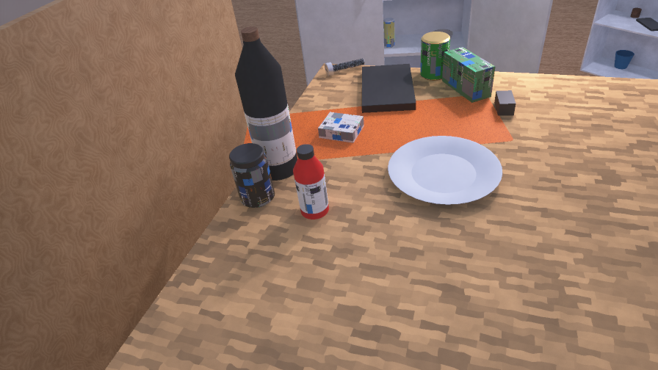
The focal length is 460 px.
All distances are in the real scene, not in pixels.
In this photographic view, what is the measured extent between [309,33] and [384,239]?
1620 mm

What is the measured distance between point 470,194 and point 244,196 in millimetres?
432

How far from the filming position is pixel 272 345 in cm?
67.9

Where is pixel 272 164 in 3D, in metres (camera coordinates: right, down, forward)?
(-0.118, -0.042, 0.954)

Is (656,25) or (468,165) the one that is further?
(656,25)

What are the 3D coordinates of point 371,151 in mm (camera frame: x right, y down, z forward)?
(96, -75, 1026)

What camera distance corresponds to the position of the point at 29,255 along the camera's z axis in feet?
2.78

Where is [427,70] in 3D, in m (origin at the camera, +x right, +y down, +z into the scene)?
(0.265, -0.308, 1.232)

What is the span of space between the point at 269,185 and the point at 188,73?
1.669 ft

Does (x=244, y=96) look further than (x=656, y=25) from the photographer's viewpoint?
No

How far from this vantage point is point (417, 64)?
250.3cm

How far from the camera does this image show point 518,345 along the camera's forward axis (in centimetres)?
64.1

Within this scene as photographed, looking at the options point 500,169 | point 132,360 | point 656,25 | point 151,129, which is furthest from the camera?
point 656,25

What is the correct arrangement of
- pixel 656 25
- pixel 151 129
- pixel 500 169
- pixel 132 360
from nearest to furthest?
1. pixel 132 360
2. pixel 500 169
3. pixel 151 129
4. pixel 656 25

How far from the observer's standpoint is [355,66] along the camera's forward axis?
4.371 ft

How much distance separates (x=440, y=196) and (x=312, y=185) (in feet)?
0.82

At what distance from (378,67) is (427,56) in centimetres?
14.7

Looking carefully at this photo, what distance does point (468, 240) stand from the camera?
31.41 inches

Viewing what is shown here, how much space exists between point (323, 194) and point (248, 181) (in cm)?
14.5

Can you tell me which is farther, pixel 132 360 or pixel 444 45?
pixel 444 45

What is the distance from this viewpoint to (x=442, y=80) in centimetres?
123.7

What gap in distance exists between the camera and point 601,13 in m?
2.33

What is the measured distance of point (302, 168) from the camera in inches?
31.90
